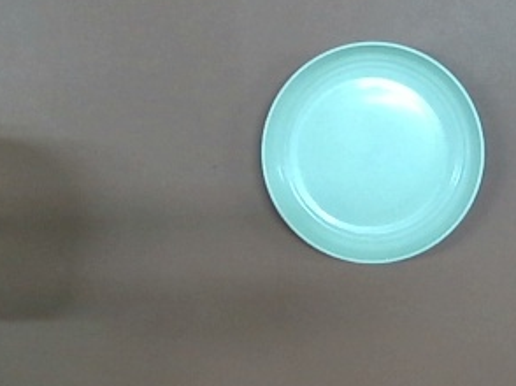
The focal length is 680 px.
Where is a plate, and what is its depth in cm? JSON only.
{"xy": [372, 153], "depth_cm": 61.4}
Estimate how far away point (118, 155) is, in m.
0.633
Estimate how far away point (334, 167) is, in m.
0.617
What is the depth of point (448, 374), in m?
0.645
